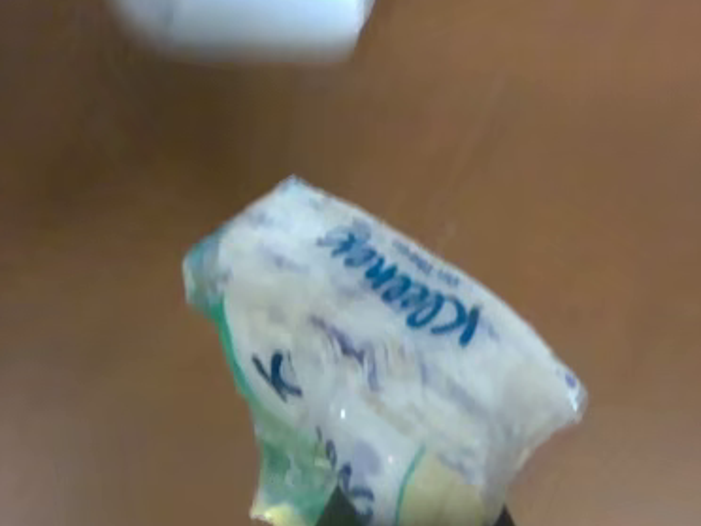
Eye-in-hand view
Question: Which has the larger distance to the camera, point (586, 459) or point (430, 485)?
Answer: Point (586, 459).

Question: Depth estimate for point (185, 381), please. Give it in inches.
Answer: 8.9 inches.

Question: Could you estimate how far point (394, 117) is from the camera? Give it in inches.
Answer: 9.1 inches.

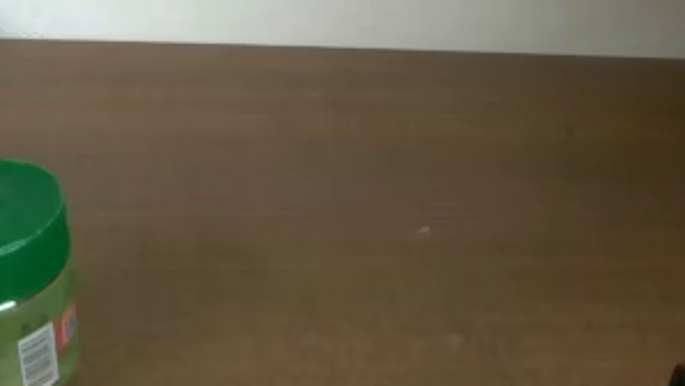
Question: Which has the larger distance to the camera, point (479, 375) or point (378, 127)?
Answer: Point (378, 127).

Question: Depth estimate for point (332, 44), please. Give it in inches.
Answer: 25.3 inches.

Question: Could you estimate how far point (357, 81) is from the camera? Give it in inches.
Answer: 23.3 inches.

